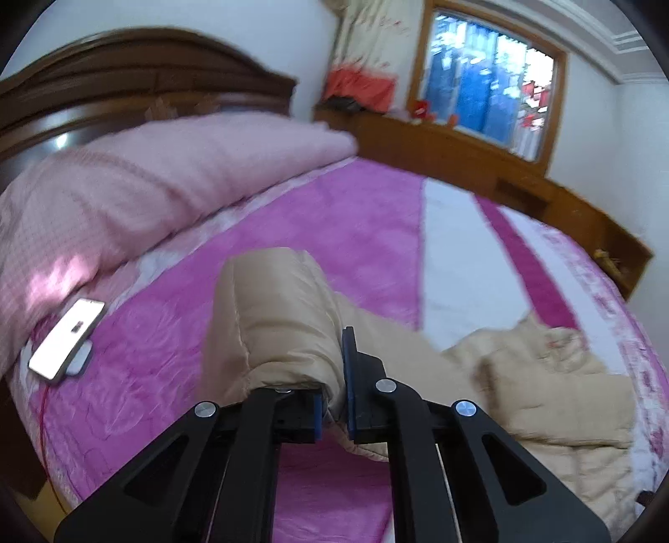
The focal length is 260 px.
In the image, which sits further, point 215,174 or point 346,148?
point 346,148

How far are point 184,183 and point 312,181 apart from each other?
1.774 feet

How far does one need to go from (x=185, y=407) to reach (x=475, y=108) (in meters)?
2.93

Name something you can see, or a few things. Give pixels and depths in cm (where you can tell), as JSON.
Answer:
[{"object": "rolled pink quilt", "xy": [146, 188], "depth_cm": 35.1}, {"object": "phone", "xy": [66, 338]}, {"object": "dark headboard", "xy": [125, 79]}]

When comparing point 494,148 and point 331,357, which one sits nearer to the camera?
point 331,357

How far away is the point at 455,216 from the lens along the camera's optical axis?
34.07 inches

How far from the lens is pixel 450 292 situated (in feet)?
1.52

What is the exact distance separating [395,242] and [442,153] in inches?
65.13

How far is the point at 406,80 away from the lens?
1.88 m

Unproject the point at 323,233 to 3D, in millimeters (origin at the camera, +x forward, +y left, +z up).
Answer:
(567, 20, 89)

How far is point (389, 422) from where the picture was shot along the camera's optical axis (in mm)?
65

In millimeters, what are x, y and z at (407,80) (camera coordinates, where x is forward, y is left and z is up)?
(1887, -714, 1846)

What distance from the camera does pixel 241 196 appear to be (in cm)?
61.8

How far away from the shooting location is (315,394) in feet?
0.25

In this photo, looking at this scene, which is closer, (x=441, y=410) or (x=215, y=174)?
(x=441, y=410)

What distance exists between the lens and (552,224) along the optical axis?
160.8 cm

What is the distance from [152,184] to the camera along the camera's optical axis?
35.9 centimetres

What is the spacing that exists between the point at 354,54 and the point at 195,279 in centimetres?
236.4
